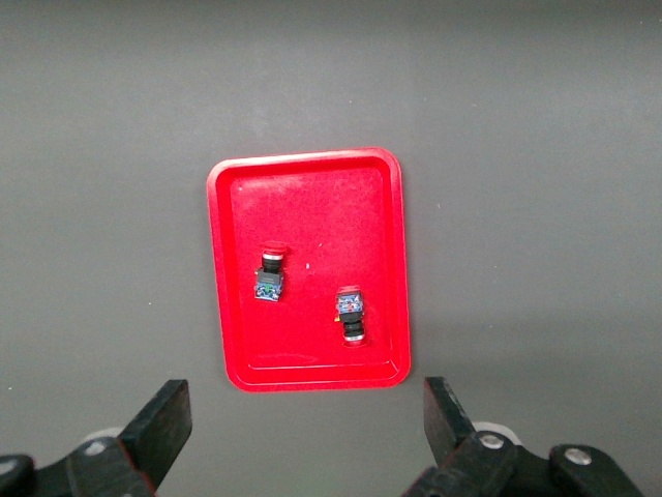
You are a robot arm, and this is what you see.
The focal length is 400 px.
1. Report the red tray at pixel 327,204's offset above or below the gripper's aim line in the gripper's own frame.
up 9.5 cm
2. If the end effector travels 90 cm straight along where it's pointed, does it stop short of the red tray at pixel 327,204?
no
